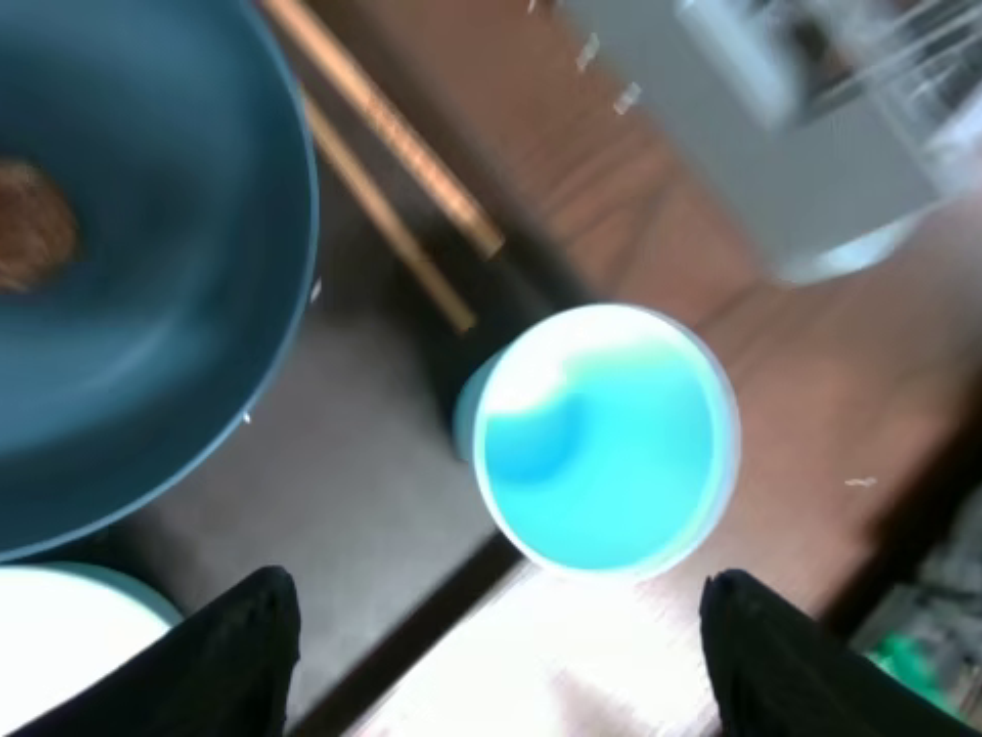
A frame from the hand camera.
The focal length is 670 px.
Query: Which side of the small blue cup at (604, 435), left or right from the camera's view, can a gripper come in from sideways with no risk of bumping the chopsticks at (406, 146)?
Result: Right.
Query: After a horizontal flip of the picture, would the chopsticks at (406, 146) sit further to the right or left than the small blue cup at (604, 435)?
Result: Right.
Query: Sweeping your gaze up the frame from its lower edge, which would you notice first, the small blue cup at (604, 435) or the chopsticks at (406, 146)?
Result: The small blue cup.
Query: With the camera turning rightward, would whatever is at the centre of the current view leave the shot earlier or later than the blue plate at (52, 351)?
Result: Later.
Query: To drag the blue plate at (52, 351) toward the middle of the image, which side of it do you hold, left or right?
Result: Right.
